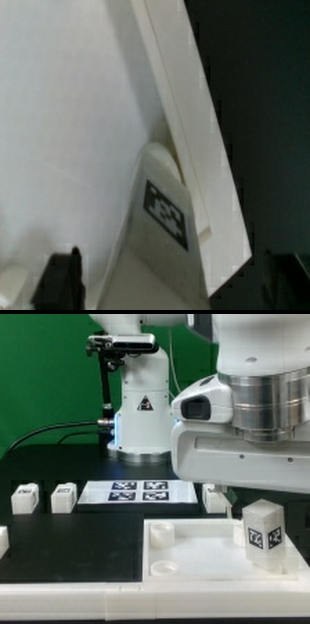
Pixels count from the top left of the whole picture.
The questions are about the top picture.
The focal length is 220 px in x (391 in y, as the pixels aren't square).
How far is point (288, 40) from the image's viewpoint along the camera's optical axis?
0.162 metres

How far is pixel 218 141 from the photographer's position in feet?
0.452

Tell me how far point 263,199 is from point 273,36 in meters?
0.069

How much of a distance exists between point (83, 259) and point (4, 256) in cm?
5.8

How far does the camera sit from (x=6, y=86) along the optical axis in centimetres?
15.5

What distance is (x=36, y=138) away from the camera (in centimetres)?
15.8

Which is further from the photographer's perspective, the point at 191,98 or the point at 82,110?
the point at 82,110

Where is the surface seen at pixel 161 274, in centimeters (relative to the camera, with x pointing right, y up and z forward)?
(0.1, -2.0, 6.5)

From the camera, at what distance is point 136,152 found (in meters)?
0.161

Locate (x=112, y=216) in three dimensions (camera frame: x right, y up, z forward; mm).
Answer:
(-33, -27, 164)

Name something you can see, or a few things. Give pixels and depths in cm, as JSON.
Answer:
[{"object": "leg", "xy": [169, 208], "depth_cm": 9.9}]

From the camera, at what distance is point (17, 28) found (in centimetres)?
15.2

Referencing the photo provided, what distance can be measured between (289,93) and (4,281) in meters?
0.223

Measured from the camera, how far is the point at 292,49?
16.3 cm

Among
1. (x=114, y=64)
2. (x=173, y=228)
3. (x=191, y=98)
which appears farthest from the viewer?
(x=114, y=64)

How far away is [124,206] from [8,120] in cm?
8.8

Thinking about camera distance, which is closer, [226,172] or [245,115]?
[226,172]

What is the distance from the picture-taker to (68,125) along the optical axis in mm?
158
